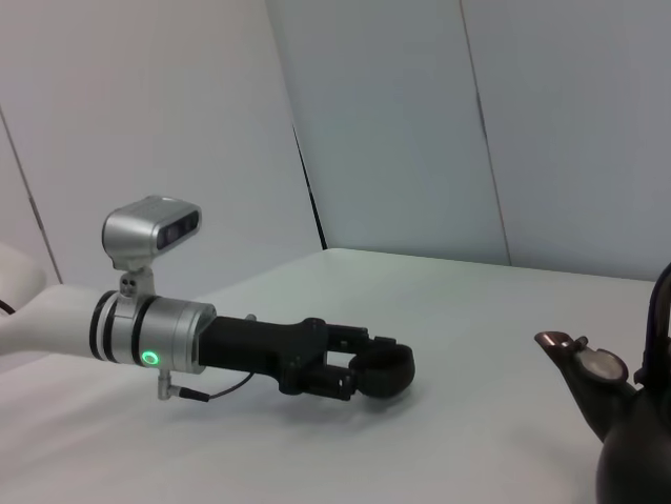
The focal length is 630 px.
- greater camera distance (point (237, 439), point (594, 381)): point (237, 439)
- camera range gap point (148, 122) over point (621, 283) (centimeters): 26
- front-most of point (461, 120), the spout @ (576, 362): spout @ (576, 362)
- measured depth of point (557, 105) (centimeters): 63
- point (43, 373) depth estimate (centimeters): 78
